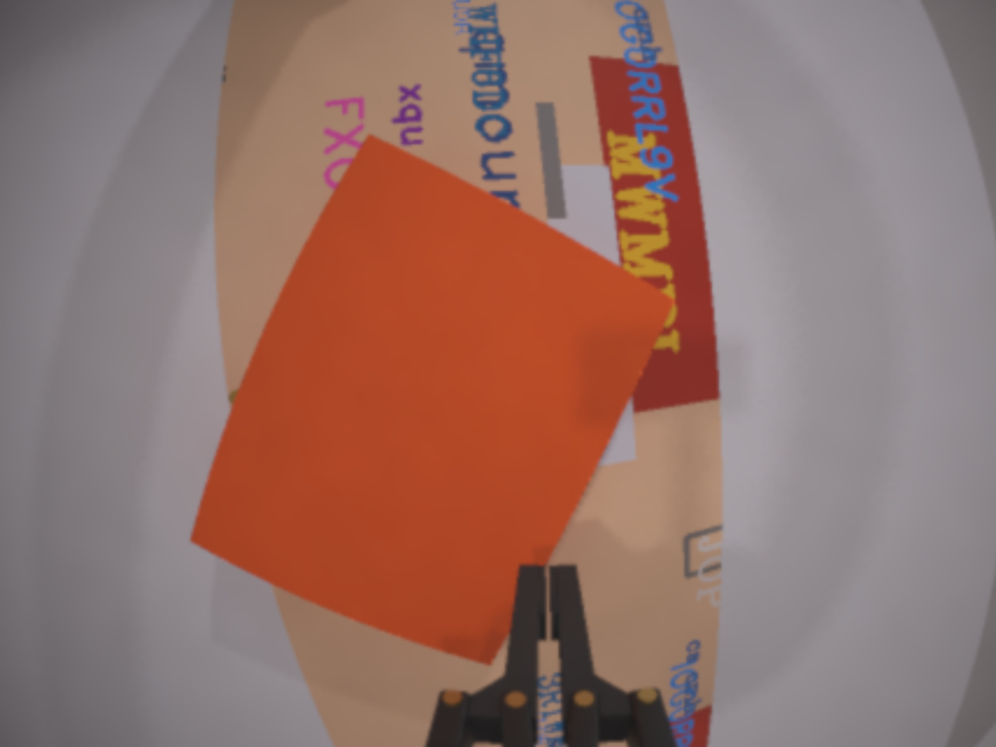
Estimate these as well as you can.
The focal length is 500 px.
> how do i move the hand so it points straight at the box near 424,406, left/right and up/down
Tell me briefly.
Approximately 41 mm left and 55 mm up.
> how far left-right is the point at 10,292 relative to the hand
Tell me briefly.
Roughly 268 mm left.
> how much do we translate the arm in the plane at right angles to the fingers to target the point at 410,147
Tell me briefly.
Translate 57 mm left and 150 mm up.
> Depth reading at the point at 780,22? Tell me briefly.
Estimated at 230 mm.
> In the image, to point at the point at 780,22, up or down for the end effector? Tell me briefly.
Needs to go up.
